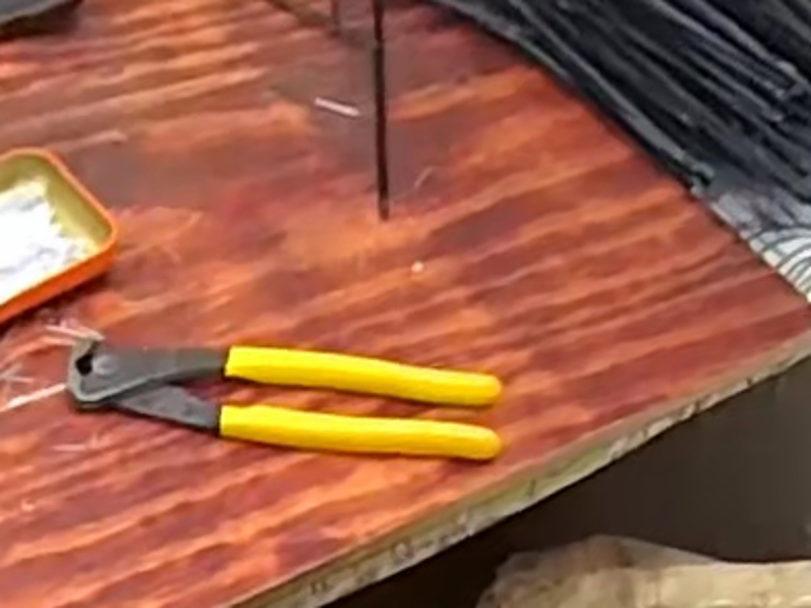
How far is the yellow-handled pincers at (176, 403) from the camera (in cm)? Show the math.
Endpoints: (67, 372), (491, 403)
Actual size ≈ 16.4 cm
Size in the image = √((491 − 67)² + (403 − 372)²) = 425 px
Focal length ≈ 1300 px
Distance = focal length × actual size ÷ size in the image = 1300 × 16.4 ÷ 425 = 50.2 cm
